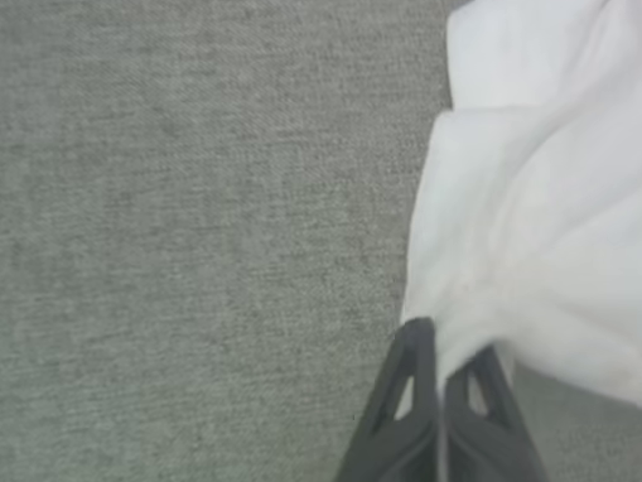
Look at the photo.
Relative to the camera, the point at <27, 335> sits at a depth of 14 cm.
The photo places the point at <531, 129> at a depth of 14 cm.
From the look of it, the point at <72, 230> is 15 cm from the camera.
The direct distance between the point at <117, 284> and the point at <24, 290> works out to 2 cm.
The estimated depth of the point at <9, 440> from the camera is 14 cm.
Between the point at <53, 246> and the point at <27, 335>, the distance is 2 cm.
